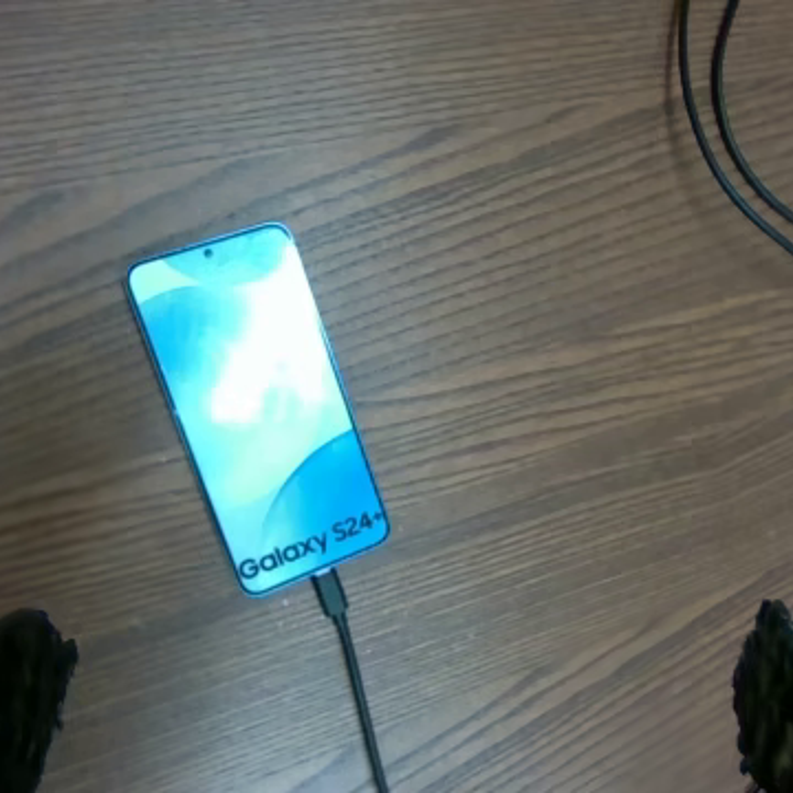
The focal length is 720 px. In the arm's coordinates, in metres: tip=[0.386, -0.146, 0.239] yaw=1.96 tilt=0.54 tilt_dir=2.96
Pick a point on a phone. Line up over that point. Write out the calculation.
Phone: at (221, 296)
Going straight down, the gripper lands at: (244, 468)
Gap right in the image ≈ -0.011 m
Gap up in the image ≈ 0.077 m
Image right, in the arm's axes = (cos(yaw), sin(yaw)) = (cos(1.96), sin(1.96)) = (-0.379, 0.925)
Image up, in the arm's axes = (-sin(yaw), cos(yaw)) = (-0.925, -0.379)
Move = gap right × image right + gap up × image up = -0.011 × (-0.379, 0.925) + 0.077 × (-0.925, -0.379) = (-0.067, -0.039) m
Goal = tip + move = (0.386, -0.146) + (-0.067, -0.039) = (0.319, -0.185) m
Distance to move = √((-0.067)² + (-0.039)²) = 0.078 m
Lined up already (within 0.02 m)? 0.078 ≥ 0.02, so no
